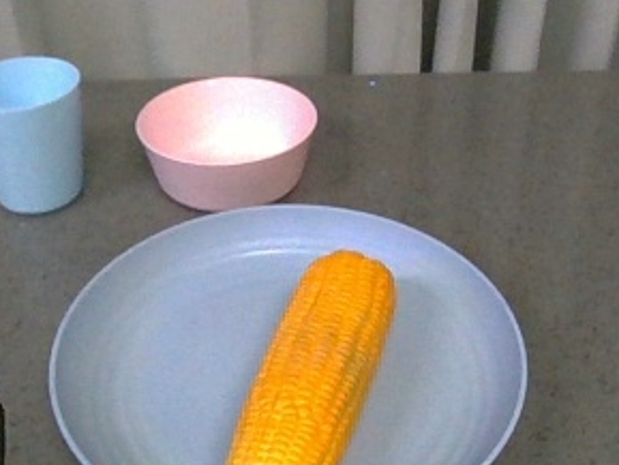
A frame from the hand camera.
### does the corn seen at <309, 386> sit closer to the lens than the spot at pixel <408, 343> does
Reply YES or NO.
YES

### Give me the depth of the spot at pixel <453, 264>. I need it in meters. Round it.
Maybe 0.45 meters.

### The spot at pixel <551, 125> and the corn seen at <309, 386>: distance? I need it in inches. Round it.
Approximately 14 inches.

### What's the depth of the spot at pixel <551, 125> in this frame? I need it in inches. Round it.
About 25 inches.

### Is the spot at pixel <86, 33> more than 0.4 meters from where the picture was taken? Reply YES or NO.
YES

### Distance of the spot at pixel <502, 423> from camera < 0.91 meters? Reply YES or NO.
YES

